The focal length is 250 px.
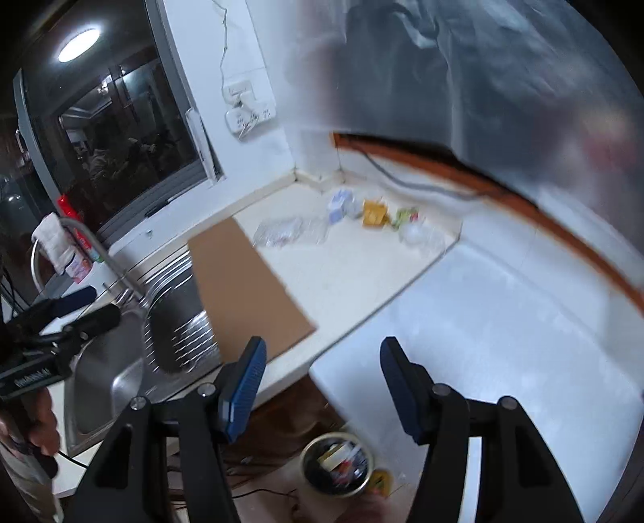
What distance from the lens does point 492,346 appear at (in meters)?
0.292

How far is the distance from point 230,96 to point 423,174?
53.7 cm

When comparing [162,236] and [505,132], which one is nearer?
[505,132]

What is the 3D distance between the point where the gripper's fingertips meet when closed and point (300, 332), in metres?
0.256

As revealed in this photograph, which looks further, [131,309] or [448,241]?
[131,309]

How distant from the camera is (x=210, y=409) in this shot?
0.068 m

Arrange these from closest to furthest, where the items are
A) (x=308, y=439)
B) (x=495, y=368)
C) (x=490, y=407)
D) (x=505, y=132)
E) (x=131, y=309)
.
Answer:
(x=490, y=407) < (x=505, y=132) < (x=495, y=368) < (x=131, y=309) < (x=308, y=439)

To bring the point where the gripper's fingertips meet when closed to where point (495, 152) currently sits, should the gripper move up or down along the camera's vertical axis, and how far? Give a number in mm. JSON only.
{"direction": "up", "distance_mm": 205}

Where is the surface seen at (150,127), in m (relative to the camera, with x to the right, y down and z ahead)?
(-0.538, -0.466, 0.521)

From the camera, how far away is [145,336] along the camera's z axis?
464 mm

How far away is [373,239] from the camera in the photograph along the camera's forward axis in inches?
19.72

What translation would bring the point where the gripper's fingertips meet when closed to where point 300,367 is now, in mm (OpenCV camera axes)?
(-35, 98, 219)

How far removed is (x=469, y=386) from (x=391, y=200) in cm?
46.3

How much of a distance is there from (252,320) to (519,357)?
1.457 ft

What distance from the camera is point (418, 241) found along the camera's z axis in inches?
18.04

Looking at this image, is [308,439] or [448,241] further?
[308,439]

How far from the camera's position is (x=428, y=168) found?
417 mm

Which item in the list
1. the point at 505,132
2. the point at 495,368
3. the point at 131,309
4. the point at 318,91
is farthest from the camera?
the point at 131,309

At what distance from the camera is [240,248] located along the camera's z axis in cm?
56.9

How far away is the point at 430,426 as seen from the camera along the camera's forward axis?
0.060 m

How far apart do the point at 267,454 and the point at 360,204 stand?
74.8 cm

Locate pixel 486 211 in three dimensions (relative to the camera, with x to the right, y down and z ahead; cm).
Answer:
(29.3, -11.7, 36.0)

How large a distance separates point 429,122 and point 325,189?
406 mm

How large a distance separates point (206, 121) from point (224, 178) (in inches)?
7.35

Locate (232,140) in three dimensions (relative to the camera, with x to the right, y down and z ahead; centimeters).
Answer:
(-26.0, -39.0, 59.3)

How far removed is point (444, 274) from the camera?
0.403m

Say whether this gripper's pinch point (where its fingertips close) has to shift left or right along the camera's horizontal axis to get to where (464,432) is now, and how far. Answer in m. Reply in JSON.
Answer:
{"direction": "right", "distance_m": 0.040}
